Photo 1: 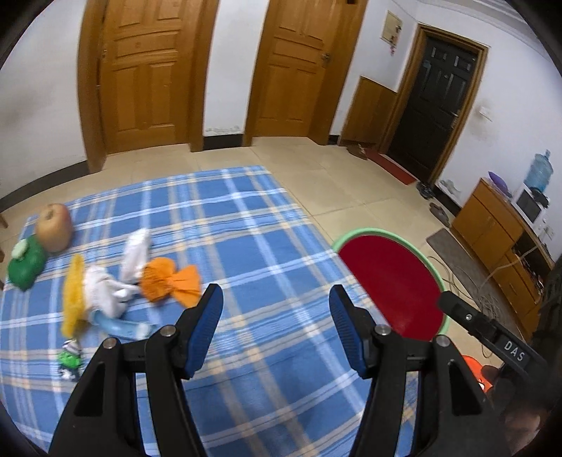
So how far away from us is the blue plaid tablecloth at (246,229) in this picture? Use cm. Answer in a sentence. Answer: The blue plaid tablecloth at (246,229) has a depth from the camera of 30.1 centimetres.
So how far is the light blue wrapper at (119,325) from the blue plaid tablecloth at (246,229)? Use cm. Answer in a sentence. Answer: The light blue wrapper at (119,325) and the blue plaid tablecloth at (246,229) are 20.7 centimetres apart.
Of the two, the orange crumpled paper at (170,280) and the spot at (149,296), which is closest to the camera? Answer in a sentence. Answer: For the orange crumpled paper at (170,280) versus the spot at (149,296), closer to the camera is the spot at (149,296).
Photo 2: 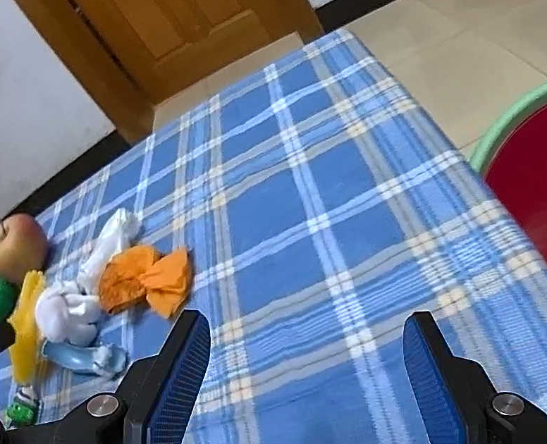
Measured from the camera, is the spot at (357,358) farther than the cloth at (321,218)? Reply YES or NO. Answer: NO
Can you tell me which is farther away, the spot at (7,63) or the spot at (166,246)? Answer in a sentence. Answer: Of the spot at (7,63) and the spot at (166,246), the one with the larger depth is the spot at (7,63).
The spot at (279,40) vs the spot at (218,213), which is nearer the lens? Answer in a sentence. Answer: In the depth comparison of the spot at (279,40) and the spot at (218,213), the closer one is the spot at (218,213).
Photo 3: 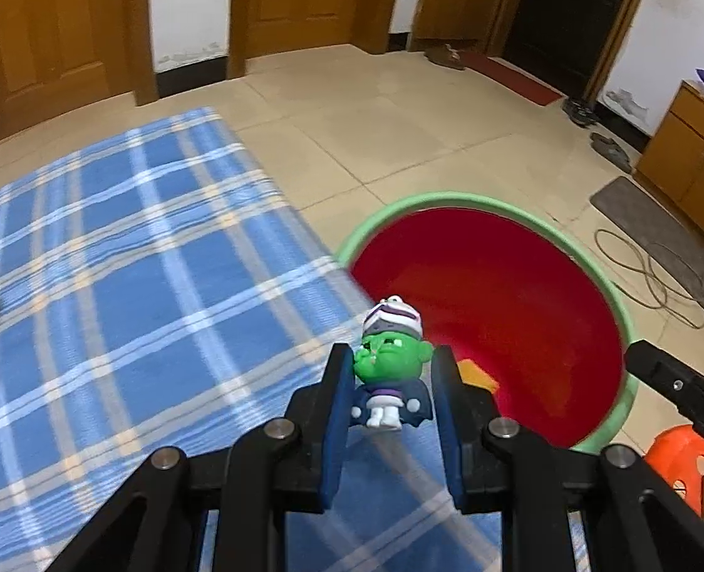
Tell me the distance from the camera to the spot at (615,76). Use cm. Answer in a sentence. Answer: The z-distance from the camera to the spot at (615,76) is 167.1 centimetres.
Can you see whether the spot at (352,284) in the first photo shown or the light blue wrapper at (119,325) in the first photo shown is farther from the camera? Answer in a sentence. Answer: Seen from the camera, of the spot at (352,284) in the first photo shown and the light blue wrapper at (119,325) in the first photo shown the further one is the spot at (352,284) in the first photo shown.
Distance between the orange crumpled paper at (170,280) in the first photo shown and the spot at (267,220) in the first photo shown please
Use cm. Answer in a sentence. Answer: The straight-line distance between the orange crumpled paper at (170,280) in the first photo shown and the spot at (267,220) in the first photo shown is 16.7 centimetres.
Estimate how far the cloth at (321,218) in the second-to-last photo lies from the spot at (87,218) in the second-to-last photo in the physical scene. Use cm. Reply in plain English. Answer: Straight-line distance, the spot at (87,218) in the second-to-last photo to the cloth at (321,218) in the second-to-last photo: 28.1 centimetres.
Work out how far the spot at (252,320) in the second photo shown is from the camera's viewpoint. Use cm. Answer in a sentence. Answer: The distance between the camera and the spot at (252,320) in the second photo shown comes out to 24.1 centimetres.
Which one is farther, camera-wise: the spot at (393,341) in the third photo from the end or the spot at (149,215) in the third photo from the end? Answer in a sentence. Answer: Between the spot at (149,215) in the third photo from the end and the spot at (393,341) in the third photo from the end, the one that lies farther from the camera is the spot at (149,215) in the third photo from the end.
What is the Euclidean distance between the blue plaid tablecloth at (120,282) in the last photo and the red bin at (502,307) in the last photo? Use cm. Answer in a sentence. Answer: Measured point to point, the blue plaid tablecloth at (120,282) in the last photo and the red bin at (502,307) in the last photo are 36.2 centimetres apart.
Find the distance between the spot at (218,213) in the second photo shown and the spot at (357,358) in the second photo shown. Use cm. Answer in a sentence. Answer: The 3D distance between the spot at (218,213) in the second photo shown and the spot at (357,358) in the second photo shown comes to 16.3 centimetres.
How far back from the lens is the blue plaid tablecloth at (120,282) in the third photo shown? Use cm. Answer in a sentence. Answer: From the lens, the blue plaid tablecloth at (120,282) in the third photo shown is about 21.7 centimetres away.
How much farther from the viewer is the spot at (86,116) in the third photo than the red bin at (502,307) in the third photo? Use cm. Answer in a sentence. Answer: Along the optical axis, the spot at (86,116) in the third photo is offset behind the red bin at (502,307) in the third photo by 90.8 centimetres.
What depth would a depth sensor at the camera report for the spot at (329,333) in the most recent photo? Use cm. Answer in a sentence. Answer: Looking through the camera, the spot at (329,333) in the most recent photo is about 21.5 centimetres away.
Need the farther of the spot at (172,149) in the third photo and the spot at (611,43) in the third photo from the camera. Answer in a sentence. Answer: As for the spot at (172,149) in the third photo and the spot at (611,43) in the third photo, the farther away is the spot at (611,43) in the third photo.
